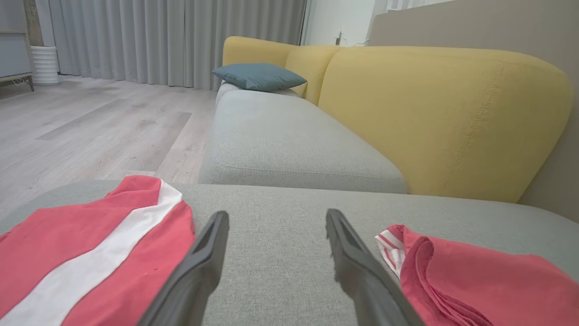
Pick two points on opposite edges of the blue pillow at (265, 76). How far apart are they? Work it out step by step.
Physical size ~ 64.9 cm
Edge pixels: (212, 71), (306, 81)
Apparent size = sqrt((306 - 212)**2 + (81 - 71)**2) = 95 px
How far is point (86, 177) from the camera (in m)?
1.070
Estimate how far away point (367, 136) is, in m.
0.979
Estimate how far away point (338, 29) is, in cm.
208.9
